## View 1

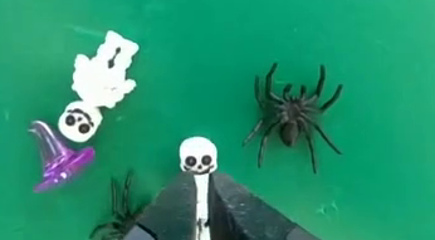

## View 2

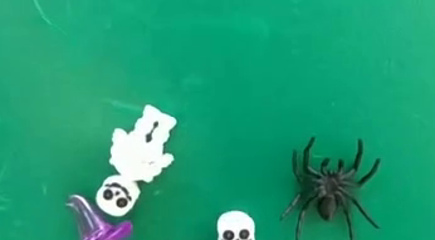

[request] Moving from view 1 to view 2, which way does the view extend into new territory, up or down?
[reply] up
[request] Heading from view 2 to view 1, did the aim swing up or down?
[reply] down
